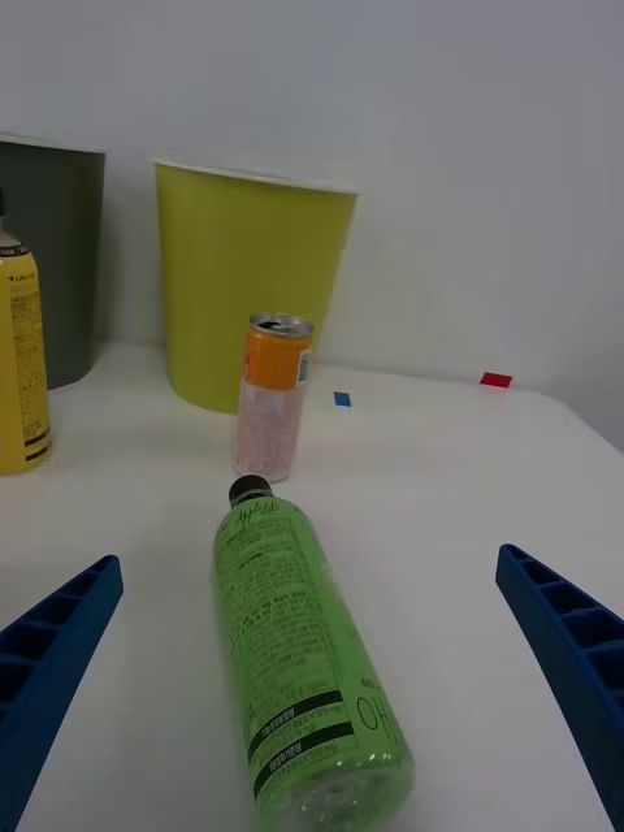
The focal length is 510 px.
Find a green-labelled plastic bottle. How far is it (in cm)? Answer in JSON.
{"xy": [298, 649], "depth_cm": 21.8}
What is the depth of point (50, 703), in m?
0.10
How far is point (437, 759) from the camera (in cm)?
24.8
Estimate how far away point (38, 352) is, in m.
0.37
